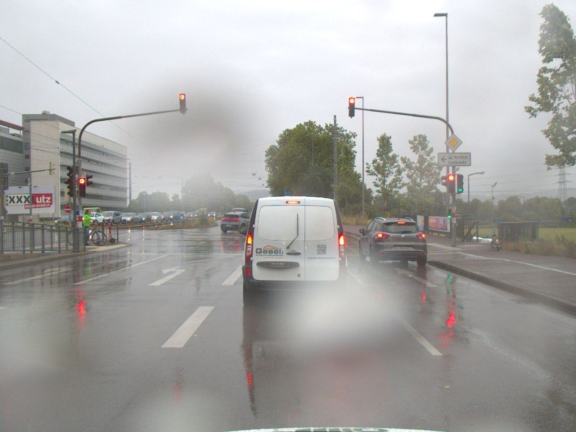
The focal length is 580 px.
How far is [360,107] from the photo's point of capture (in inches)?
1054

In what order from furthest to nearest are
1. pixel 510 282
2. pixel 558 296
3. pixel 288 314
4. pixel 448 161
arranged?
pixel 448 161, pixel 510 282, pixel 558 296, pixel 288 314

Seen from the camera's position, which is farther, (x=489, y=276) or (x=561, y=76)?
(x=561, y=76)

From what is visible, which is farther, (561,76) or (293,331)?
(561,76)

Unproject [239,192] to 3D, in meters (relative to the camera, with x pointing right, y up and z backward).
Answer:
(-0.78, 0.36, -9.46)

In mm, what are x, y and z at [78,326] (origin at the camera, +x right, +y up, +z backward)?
(-2791, -1402, -7866)

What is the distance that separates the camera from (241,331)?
9.18 meters

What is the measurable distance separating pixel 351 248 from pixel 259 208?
1637 millimetres

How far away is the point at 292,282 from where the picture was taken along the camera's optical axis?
9.28 m

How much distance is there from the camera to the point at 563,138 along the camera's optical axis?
2066 cm

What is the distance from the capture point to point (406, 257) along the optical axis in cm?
1765

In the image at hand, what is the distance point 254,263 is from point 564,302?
5342 millimetres

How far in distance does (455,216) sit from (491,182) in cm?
217

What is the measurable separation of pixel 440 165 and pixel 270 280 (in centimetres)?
1886

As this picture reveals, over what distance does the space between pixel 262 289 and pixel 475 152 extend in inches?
773

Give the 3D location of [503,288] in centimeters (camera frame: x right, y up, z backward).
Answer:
(463, -148, -1235)

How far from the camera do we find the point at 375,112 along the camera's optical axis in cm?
2688

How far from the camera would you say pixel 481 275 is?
14133 millimetres

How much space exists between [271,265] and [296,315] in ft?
2.81

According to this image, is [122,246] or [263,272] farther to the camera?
[122,246]

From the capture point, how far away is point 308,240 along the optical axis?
30.8 feet

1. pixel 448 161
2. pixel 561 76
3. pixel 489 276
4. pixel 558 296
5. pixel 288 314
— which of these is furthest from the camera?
pixel 448 161

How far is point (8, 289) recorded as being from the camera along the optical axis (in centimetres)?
1739
